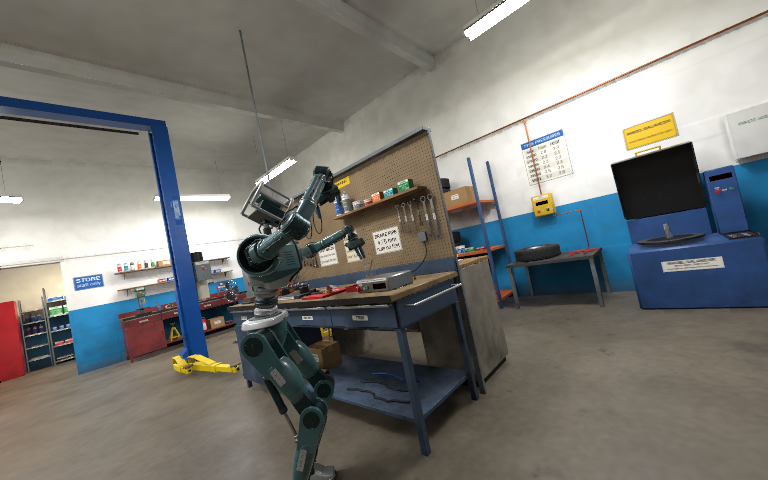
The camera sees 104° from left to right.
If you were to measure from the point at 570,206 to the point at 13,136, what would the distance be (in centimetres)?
895.2

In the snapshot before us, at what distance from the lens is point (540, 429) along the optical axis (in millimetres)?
1618

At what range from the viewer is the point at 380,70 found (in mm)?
5342

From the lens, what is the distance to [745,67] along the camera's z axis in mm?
2984

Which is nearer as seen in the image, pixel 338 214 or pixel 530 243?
pixel 338 214

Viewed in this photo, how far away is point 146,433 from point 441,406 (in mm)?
2556

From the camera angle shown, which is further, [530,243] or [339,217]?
[530,243]

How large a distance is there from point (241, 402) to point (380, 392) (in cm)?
162.0

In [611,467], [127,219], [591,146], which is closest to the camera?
[611,467]

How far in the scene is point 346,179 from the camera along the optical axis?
9.113 ft

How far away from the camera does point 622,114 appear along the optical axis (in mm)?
3649

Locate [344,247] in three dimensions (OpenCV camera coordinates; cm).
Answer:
(-38.3, 7.3, 290.5)

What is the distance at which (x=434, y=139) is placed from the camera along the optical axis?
5.430 metres

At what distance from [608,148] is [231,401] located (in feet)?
16.945

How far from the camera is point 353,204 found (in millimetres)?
2597

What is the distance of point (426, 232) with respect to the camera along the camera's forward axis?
2.237 m

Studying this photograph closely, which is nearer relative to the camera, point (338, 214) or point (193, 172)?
point (338, 214)

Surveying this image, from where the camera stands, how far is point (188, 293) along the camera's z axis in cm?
444.7

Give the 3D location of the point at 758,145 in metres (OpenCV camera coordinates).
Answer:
(3.611, -0.911, 2.889)

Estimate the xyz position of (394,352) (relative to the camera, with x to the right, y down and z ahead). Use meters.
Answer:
(0.117, 1.249, 3.327)

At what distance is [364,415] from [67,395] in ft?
17.016

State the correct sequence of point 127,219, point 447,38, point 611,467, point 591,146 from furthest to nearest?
point 127,219 > point 447,38 > point 591,146 > point 611,467

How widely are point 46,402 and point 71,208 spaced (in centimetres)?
383.2
